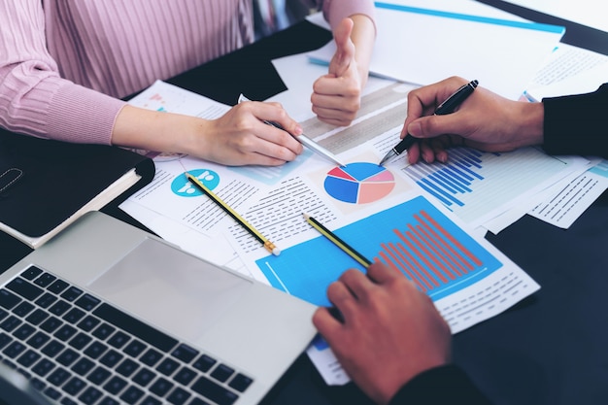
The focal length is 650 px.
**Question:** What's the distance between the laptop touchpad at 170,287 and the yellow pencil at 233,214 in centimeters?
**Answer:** 10.4

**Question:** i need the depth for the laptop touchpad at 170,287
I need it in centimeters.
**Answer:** 53.1

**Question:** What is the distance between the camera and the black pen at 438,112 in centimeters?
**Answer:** 65.0

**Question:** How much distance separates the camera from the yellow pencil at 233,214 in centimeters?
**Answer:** 60.4

